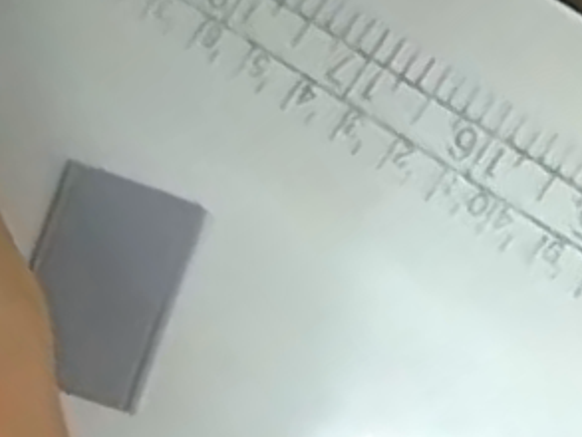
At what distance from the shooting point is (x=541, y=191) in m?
0.214

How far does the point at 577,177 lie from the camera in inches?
8.45

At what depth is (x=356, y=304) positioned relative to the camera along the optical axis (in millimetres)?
211

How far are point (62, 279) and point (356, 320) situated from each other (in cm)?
5.1

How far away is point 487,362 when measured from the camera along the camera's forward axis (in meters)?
0.210

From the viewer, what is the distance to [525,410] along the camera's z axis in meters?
0.209

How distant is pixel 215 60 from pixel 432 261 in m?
0.053

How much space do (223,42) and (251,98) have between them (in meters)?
0.011

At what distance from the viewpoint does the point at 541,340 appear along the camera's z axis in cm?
21.0

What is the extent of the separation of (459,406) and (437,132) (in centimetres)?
4.8

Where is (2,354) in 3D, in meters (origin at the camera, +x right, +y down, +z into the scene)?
(-0.042, 0.020, 0.180)

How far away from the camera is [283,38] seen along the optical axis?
0.220 m

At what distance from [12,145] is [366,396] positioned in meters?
0.076

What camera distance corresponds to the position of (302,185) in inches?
8.46

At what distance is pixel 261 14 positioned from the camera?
0.220m

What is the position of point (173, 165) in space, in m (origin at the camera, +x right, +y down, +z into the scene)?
(-0.021, -0.009, 0.216)

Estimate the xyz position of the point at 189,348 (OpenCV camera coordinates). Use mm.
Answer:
(-17, 22, 210)
